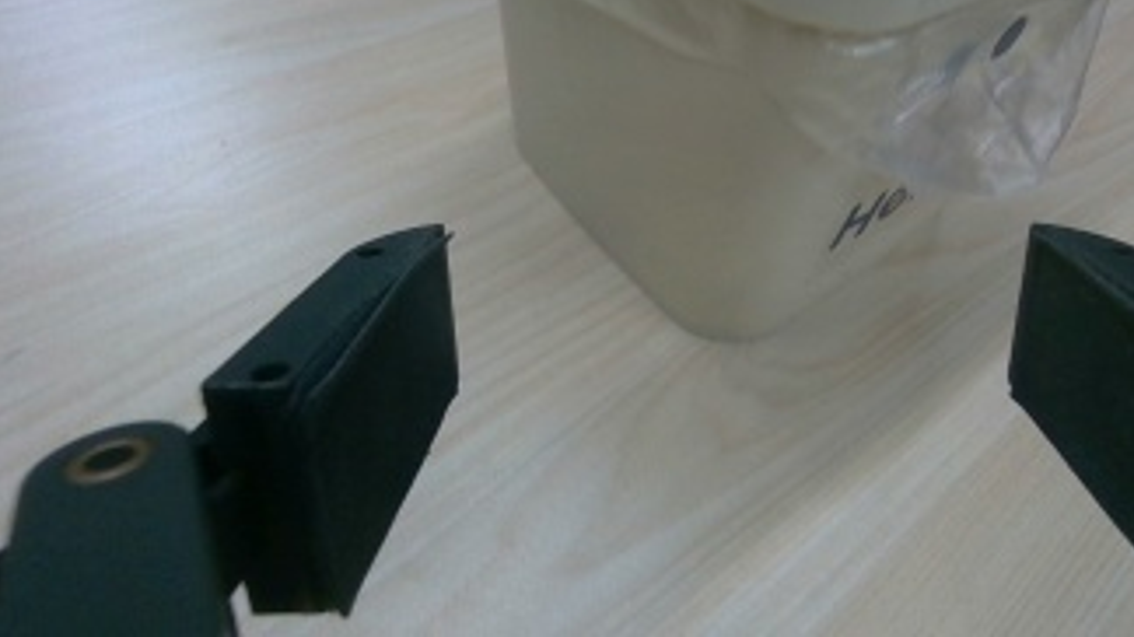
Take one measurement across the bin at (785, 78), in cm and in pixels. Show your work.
Real size ~ 18.4 cm
Edge pixels: (509, 68), (1083, 68)
Apparent size = 1083 - 509 = 574 px
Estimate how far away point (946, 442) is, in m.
0.243
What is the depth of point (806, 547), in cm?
21.5
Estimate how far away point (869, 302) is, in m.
0.277
